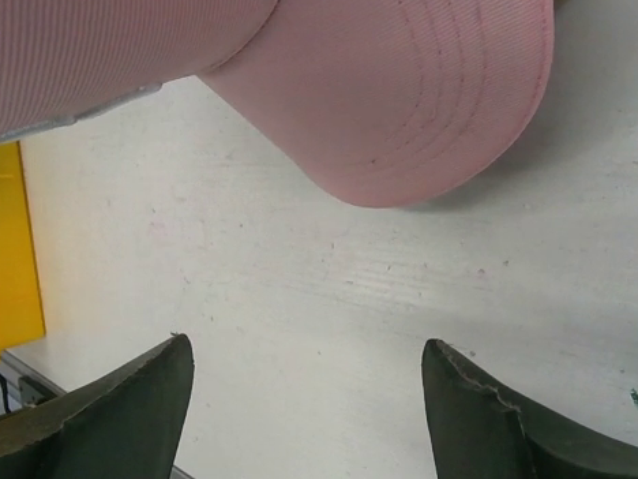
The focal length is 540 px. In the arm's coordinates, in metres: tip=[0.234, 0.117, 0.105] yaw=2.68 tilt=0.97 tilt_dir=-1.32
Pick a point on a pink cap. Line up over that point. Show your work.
Pink cap: pixel (393, 71)
Going straight down, the gripper lands at: (471, 297)
Error right in the picture ≈ 0.015 m (measured in the arm's xy plane; from this camera angle, the point appears left of the landing spot)
Error up in the picture ≈ 0.073 m
Picture right, in the arm's axes = (cos(yaw), sin(yaw)) = (cos(2.68), sin(2.68)) = (-0.895, 0.445)
Picture up, in the arm's axes = (-sin(yaw), cos(yaw)) = (-0.445, -0.895)
Move = error right * picture right + error up * picture up = 0.015 * (-0.895, 0.445) + 0.073 * (-0.445, -0.895) = (-0.046, -0.059) m
Goal = tip + move = (0.234, 0.117) + (-0.046, -0.059) = (0.188, 0.058) m
Length of the move = sqrt((-0.046)^2 + (-0.059)^2) = 0.075 m
Lined up to begin with (within 0.02 m)? 0.075 >= 0.02, so no
